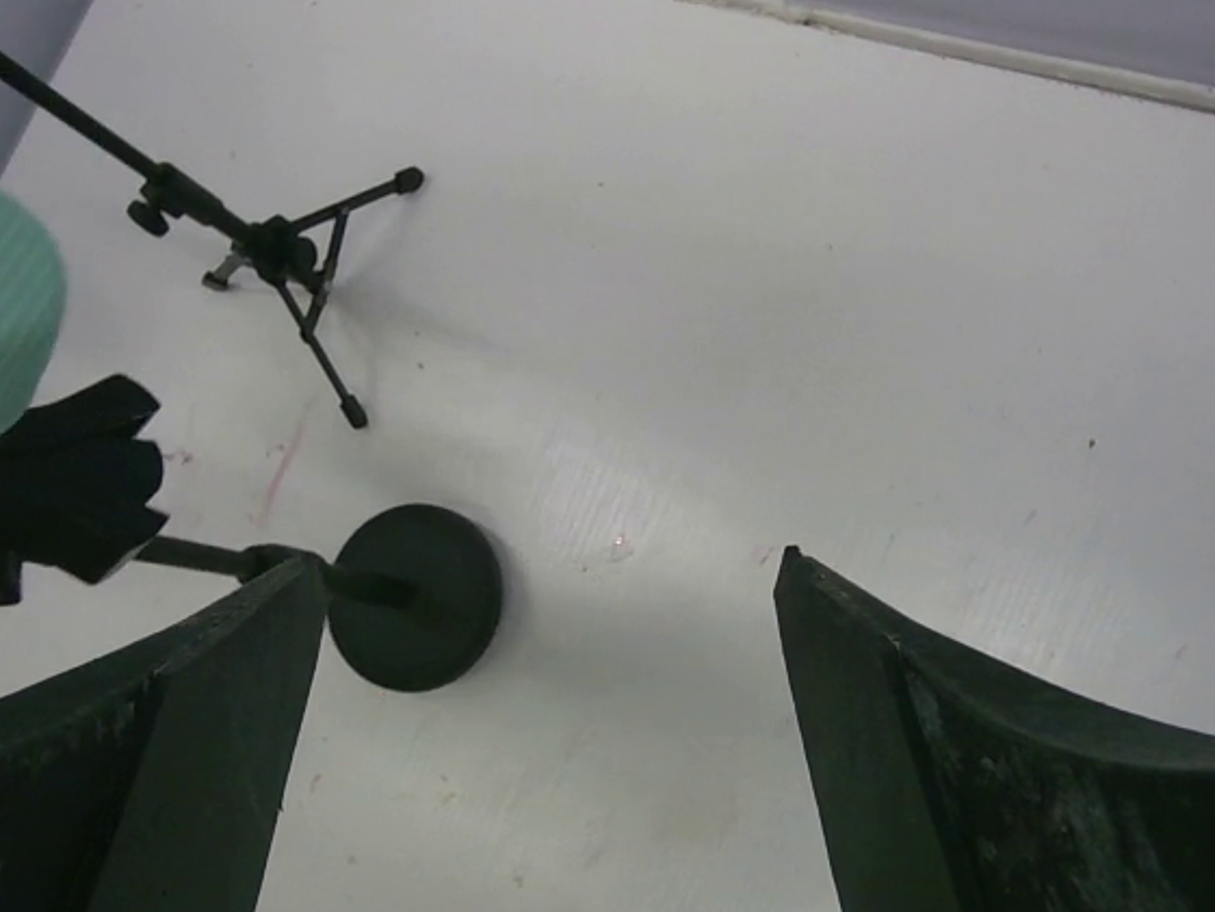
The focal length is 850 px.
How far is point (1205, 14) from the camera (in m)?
0.429
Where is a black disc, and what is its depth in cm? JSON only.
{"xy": [432, 546], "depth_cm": 52.1}
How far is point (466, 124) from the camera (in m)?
0.590
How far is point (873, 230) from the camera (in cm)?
49.4
